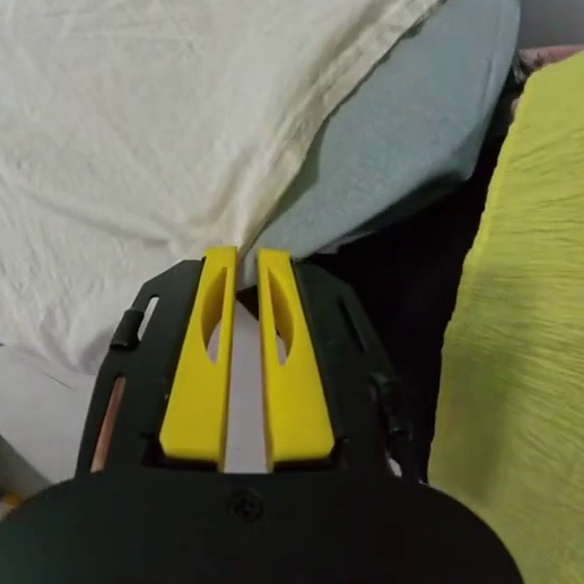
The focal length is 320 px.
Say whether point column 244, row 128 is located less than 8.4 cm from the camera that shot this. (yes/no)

no

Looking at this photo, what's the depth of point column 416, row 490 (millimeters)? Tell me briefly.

The depth of point column 416, row 490 is 54 mm.

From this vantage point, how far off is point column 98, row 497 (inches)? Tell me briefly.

From the lens, point column 98, row 497 is about 1.8 in away.

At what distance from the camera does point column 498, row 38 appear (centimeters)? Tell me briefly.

Seen from the camera, point column 498, row 38 lies at a depth of 23.9 cm.

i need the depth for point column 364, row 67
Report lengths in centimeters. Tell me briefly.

Relative to the camera, point column 364, row 67 sits at a depth of 20.3 cm.

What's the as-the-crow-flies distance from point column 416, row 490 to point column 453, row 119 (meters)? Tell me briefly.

Straight-line distance, point column 416, row 490 to point column 453, row 119: 0.282 m.

